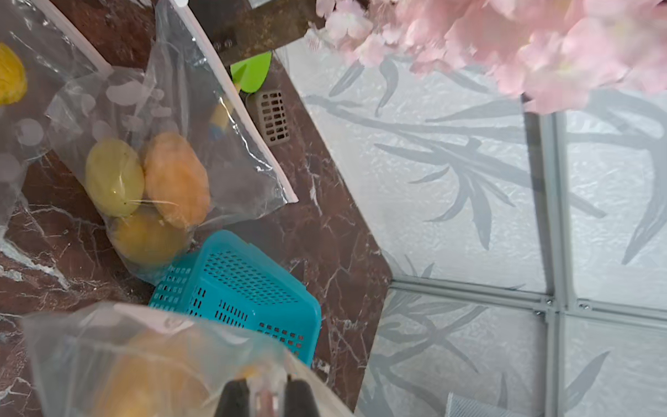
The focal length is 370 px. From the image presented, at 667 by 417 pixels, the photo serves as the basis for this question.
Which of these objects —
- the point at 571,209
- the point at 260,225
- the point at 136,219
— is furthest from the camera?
the point at 571,209

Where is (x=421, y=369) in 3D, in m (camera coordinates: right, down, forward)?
(0.203, 0.367, 0.985)

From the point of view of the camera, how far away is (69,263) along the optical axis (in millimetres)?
349

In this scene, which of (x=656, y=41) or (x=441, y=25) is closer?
(x=656, y=41)

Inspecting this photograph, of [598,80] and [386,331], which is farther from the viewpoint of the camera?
[386,331]

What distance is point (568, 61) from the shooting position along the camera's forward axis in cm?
20.3

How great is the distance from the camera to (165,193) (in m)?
0.345

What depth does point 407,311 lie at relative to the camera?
1.089 m

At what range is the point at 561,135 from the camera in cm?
60.6

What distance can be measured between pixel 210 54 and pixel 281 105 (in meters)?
0.258

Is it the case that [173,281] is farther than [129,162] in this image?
Yes

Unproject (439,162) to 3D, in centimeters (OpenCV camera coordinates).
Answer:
(19.8, -8.7, 77.1)

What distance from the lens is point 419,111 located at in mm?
694

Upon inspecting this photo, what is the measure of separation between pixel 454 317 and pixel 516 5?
0.926 m

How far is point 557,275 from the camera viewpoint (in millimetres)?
852

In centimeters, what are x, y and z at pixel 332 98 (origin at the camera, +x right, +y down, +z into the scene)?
(-0.8, -20.1, 72.7)

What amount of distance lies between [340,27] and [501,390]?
842 mm

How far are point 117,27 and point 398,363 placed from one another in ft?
3.074

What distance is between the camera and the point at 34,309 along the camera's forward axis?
323 millimetres

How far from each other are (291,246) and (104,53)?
426mm

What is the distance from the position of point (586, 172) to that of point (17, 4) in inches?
31.88

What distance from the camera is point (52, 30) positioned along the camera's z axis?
1.047 feet

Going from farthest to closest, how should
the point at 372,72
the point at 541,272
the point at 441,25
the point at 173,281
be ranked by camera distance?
the point at 541,272 → the point at 372,72 → the point at 173,281 → the point at 441,25
